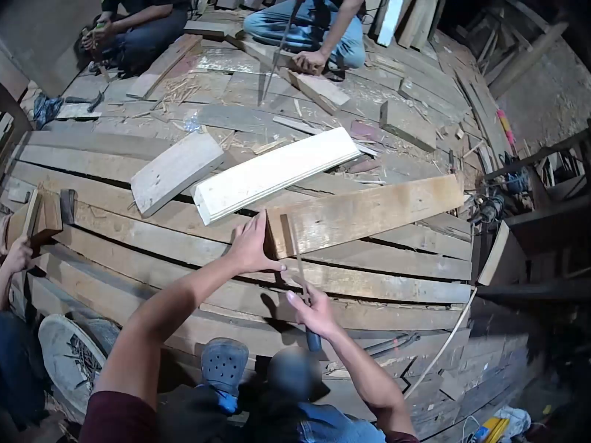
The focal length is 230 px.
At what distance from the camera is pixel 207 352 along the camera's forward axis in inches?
17.56

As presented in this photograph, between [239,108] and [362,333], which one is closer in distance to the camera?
[362,333]

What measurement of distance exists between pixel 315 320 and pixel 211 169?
430mm

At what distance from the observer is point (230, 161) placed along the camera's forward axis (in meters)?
0.561

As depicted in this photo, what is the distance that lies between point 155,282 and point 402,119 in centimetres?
105.4

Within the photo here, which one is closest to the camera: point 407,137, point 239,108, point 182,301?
point 182,301

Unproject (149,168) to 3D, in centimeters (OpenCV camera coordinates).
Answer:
(-36.1, -13.2, 46.7)

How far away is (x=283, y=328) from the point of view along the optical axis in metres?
0.584

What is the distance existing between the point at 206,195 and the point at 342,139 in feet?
1.377

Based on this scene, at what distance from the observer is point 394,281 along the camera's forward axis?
605 mm

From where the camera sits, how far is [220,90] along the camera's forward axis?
73.1cm

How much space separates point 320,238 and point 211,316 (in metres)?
0.333

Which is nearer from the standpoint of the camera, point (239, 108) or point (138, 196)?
point (138, 196)

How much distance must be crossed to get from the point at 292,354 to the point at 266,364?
130mm

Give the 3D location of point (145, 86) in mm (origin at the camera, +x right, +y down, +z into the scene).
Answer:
(-615, -562, 663)

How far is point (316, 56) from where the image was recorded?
2.226 ft

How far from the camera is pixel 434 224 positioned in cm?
67.8

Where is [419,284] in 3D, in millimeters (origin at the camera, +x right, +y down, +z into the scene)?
(396, 200, 627)

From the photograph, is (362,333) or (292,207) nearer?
(292,207)

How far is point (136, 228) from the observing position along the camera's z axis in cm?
48.7

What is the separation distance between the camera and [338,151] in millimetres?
617

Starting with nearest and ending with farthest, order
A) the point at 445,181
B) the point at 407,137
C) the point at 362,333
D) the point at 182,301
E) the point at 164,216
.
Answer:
the point at 182,301, the point at 164,216, the point at 362,333, the point at 445,181, the point at 407,137

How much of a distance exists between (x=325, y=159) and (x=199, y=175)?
1.092ft
